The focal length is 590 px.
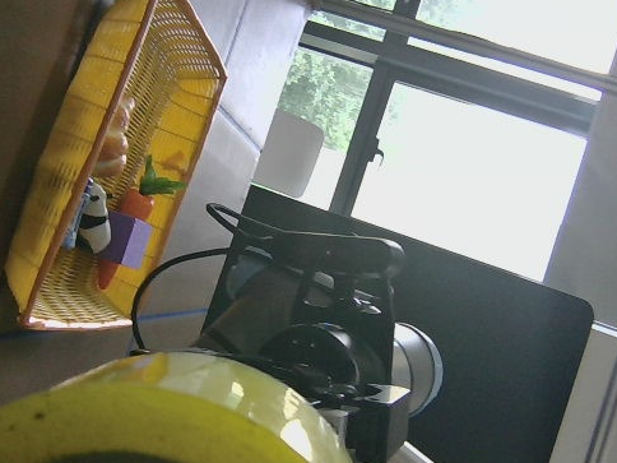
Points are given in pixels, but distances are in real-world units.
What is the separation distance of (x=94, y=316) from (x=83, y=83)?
296 mm

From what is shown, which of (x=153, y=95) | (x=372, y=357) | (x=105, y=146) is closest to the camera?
(x=372, y=357)

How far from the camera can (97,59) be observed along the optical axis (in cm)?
62.8

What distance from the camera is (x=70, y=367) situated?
84.7cm

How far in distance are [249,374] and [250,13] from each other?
1032 millimetres

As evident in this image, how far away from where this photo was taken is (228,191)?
4.281 feet

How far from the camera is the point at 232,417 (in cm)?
12.0

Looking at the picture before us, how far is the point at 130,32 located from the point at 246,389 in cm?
56.5

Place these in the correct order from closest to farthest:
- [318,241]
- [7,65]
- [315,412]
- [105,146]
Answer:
[315,412] < [318,241] < [7,65] < [105,146]

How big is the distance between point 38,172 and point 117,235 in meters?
0.138

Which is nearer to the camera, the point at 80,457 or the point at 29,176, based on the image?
the point at 80,457

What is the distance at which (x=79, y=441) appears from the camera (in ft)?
0.403

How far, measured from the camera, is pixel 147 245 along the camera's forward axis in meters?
0.849

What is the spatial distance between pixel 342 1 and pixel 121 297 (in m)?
0.926

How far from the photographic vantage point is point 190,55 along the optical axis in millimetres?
815

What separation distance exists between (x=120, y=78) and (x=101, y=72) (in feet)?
0.095

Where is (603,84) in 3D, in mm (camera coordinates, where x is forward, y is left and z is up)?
(1330, -658, 327)

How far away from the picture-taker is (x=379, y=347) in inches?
15.36

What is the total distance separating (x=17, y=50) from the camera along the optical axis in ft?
1.783

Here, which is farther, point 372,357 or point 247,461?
point 372,357

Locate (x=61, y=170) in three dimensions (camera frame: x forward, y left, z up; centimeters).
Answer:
(61.0, 25.4, 6.3)

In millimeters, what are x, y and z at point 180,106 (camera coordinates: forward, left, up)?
(864, 186, 182)

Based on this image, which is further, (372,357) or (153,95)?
(153,95)
